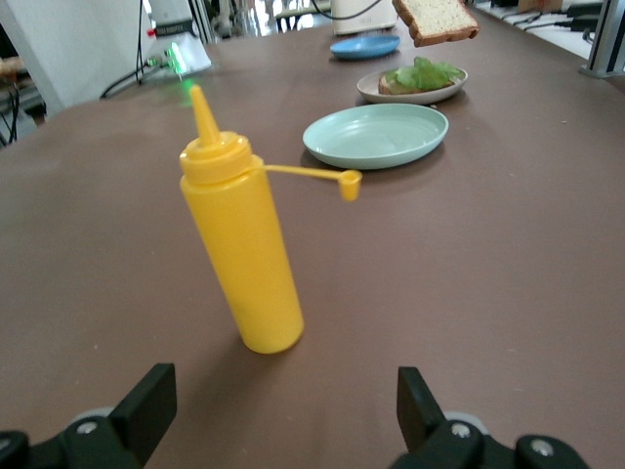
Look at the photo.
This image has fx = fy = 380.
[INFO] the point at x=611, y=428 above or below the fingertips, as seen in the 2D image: Below.
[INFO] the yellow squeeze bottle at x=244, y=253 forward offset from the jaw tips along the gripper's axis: 6 cm.
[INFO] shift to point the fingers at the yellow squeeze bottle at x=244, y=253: Left by 3 cm; up by 4 cm.
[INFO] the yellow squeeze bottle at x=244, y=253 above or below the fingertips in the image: Above.
